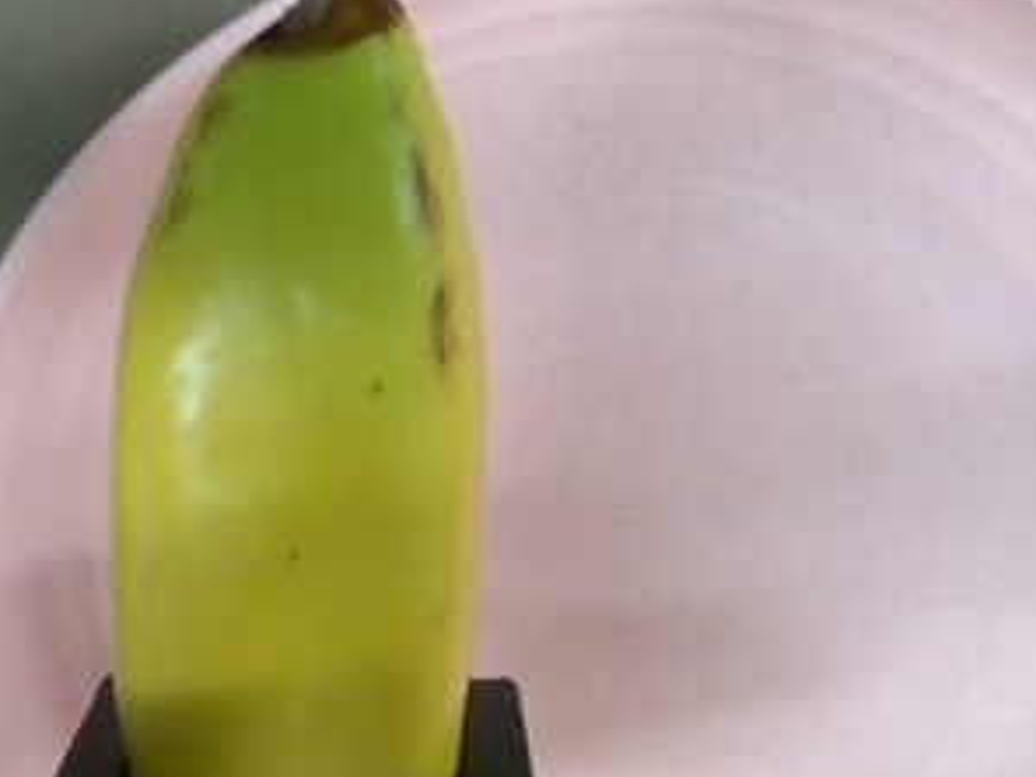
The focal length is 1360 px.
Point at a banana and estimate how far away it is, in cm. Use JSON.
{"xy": [299, 355], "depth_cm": 11.8}
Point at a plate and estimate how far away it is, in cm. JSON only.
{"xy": [960, 533], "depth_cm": 19.7}
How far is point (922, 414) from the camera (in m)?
0.193
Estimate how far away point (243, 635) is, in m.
0.122
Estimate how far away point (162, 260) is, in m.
0.124
